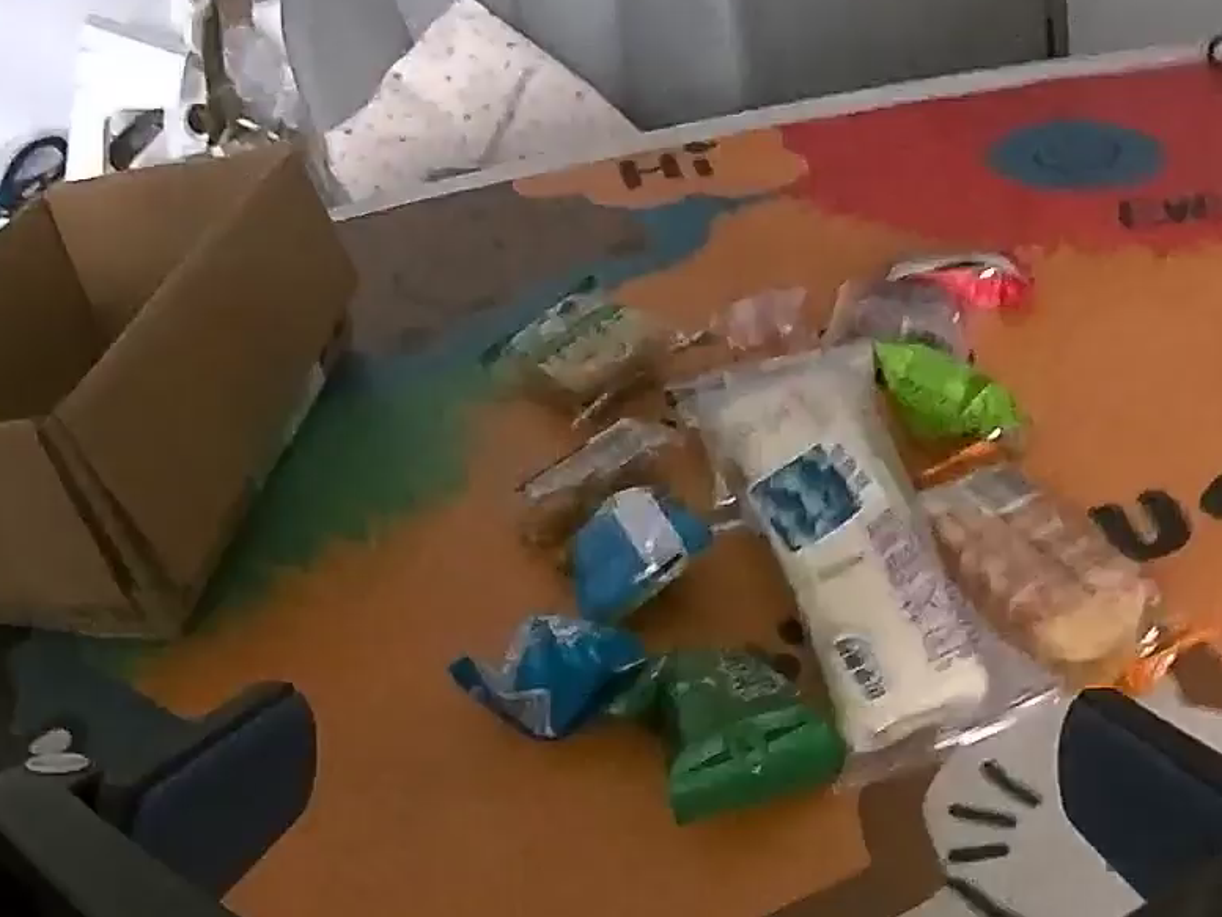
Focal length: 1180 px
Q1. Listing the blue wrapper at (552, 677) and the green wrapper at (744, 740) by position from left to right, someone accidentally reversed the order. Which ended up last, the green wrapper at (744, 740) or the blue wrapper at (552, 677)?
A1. the blue wrapper

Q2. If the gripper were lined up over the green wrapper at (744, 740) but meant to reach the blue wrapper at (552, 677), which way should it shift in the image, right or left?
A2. left

